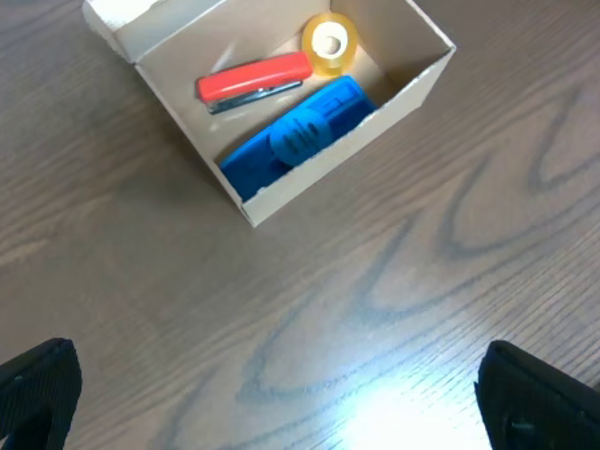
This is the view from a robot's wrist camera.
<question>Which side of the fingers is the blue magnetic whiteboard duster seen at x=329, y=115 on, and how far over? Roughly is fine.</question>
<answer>Should be 5cm right.</answer>
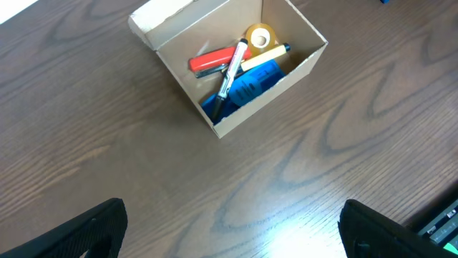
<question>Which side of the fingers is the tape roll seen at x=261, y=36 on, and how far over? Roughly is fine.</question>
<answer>Should be 5cm right.</answer>
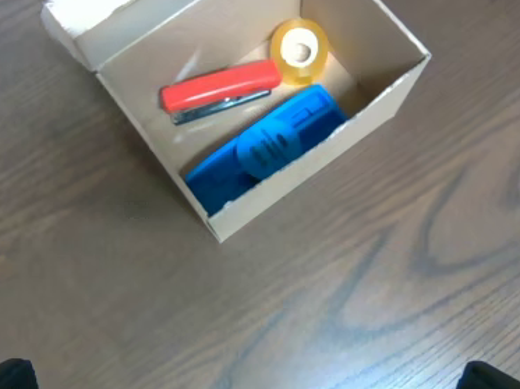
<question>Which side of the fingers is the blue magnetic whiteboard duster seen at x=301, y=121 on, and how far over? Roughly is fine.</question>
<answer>Should be 5cm right.</answer>
